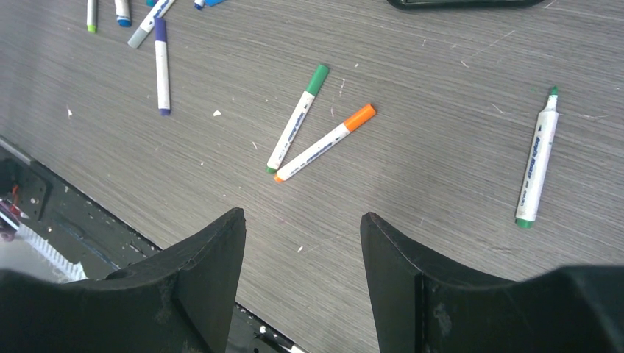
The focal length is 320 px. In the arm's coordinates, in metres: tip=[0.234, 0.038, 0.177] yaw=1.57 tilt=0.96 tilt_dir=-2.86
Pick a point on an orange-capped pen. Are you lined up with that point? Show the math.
Orange-capped pen: at (324, 143)
Where the gripper would land if lowered vertically: (370, 204)
Error right in the image ≈ -0.042 m
Error up in the image ≈ 0.060 m
Image right, in the arm's axes = (cos(yaw), sin(yaw)) = (cos(1.57), sin(1.57)) = (0.001, 1.000)
Image up, in the arm's axes = (-sin(yaw), cos(yaw)) = (-1.000, 0.001)
Move = error right · image right + error up · image up = -0.042 · (0.001, 1.000) + 0.060 · (-1.000, 0.001) = (-0.060, -0.042) m
Target = tip + move = (0.234, 0.038) + (-0.060, -0.042) = (0.174, -0.004) m
Distance to move = √((-0.060)² + (-0.042)²) = 0.073 m
Lined up (within 0.02 m)? 0.073 ≥ 0.02, so no
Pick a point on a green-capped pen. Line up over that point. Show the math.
Green-capped pen: at (293, 129)
Where the gripper would land if lowered vertically: (370, 204)
Error right in the image ≈ -0.076 m
Error up in the image ≈ 0.077 m
Image right, in the arm's axes = (cos(yaw), sin(yaw)) = (cos(1.57), sin(1.57)) = (0.001, 1.000)
Image up, in the arm's axes = (-sin(yaw), cos(yaw)) = (-1.000, 0.001)
Move = error right · image right + error up · image up = -0.076 · (0.001, 1.000) + 0.077 · (-1.000, 0.001) = (-0.077, -0.076) m
Target = tip + move = (0.234, 0.038) + (-0.077, -0.076) = (0.157, -0.038) m
Distance to move = √((-0.077)² + (-0.076)²) = 0.108 m
Lined up to begin with (within 0.02 m)? 0.108 ≥ 0.02, so no
